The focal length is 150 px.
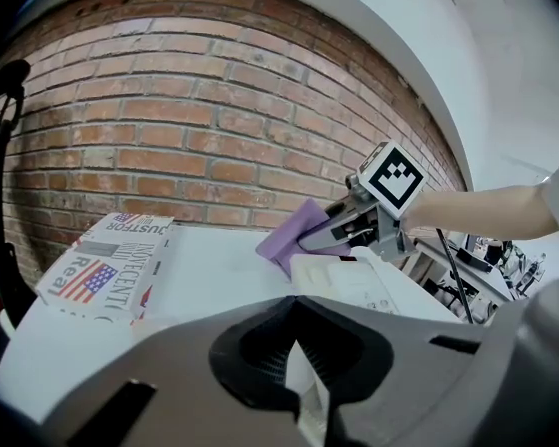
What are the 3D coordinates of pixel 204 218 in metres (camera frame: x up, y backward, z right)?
(0.013, -0.382, -0.198)

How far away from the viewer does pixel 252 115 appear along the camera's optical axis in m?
0.315

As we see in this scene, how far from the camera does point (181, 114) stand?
0.267 meters

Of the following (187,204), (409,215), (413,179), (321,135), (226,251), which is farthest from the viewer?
(321,135)

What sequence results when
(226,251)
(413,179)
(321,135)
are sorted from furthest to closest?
(321,135) → (226,251) → (413,179)

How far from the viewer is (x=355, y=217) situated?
0.171 m

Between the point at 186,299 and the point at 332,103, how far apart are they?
1.829ft

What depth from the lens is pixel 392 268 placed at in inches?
14.96

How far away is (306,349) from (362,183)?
16.4 centimetres

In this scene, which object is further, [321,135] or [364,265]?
[321,135]

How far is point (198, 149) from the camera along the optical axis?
31.2 cm

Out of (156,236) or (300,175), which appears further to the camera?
(300,175)

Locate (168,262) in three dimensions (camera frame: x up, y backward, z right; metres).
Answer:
(-0.070, -0.240, -0.202)

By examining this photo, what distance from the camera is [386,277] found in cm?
33.2

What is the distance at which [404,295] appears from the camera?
0.879ft

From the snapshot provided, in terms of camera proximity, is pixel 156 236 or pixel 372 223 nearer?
pixel 372 223

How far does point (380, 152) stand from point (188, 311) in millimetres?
310

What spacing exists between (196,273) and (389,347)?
273 mm

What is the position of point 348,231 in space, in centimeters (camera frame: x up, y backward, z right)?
(-1.1, -19.1, 9.3)

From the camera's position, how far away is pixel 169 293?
0.611 feet

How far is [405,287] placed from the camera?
0.297 m

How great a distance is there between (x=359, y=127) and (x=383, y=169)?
0.397 meters

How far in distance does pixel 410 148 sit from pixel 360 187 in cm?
66.5
